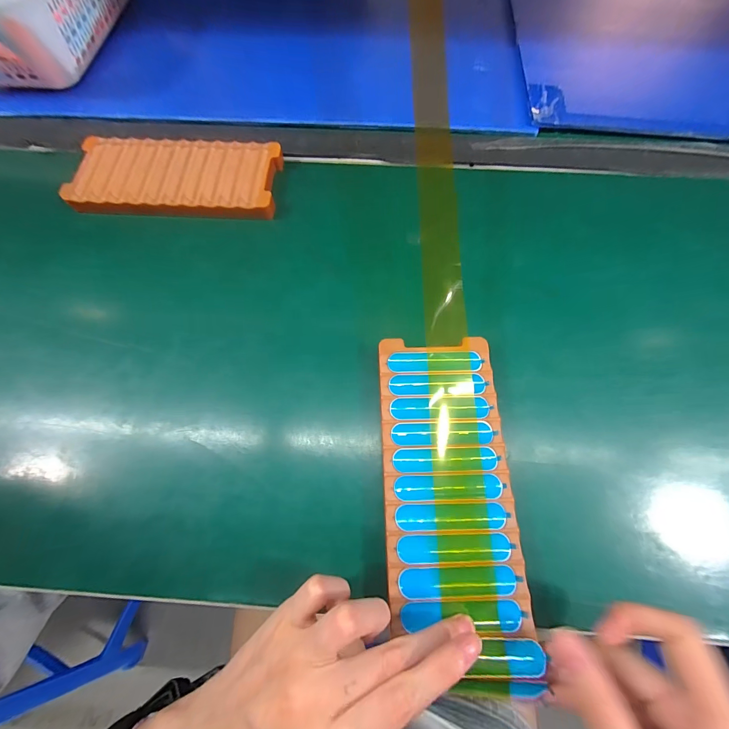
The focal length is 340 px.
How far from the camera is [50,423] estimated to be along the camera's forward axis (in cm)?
22.7

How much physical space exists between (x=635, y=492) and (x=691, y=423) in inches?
2.57

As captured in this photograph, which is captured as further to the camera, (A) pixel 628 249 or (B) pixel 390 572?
(A) pixel 628 249

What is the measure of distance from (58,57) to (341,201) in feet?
1.04

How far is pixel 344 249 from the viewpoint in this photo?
26.9cm

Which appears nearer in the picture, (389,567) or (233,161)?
(389,567)

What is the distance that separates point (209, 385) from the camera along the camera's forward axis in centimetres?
23.5

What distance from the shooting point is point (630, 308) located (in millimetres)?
250

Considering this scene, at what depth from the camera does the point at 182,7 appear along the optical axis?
0.41 m

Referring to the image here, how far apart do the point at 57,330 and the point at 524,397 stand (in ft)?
1.12

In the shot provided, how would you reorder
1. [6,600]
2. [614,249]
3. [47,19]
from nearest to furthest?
[614,249] → [47,19] → [6,600]

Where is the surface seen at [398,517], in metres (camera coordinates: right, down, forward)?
(0.019, 0.088, 0.192)

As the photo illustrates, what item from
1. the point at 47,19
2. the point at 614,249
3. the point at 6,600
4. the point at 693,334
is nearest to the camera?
the point at 693,334

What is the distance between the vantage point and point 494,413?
0.21 meters

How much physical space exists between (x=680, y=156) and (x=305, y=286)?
0.36 meters

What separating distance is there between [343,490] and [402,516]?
4.0 centimetres

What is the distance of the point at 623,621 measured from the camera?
0.512 feet

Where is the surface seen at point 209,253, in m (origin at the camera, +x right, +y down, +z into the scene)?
(-0.128, -0.091, 0.276)

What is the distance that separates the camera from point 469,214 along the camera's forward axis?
0.28 meters

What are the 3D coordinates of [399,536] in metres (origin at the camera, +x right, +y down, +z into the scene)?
(0.020, 0.097, 0.188)

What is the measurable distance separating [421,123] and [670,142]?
262 millimetres

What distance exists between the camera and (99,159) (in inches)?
11.82

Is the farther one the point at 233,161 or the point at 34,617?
the point at 34,617
